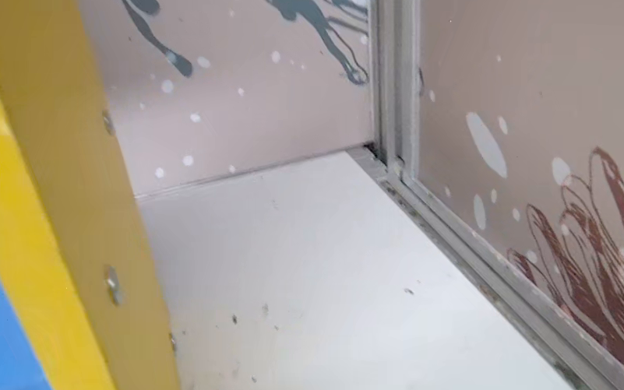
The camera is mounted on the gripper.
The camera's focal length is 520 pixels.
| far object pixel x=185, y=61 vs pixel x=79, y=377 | pixel x=185, y=61 |
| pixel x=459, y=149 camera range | 477 mm |
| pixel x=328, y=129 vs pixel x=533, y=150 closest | pixel x=533, y=150 |
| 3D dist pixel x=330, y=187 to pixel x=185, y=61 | 173 mm |
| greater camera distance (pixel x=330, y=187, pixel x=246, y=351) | pixel x=330, y=187 |
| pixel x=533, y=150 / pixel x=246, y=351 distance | 242 mm |
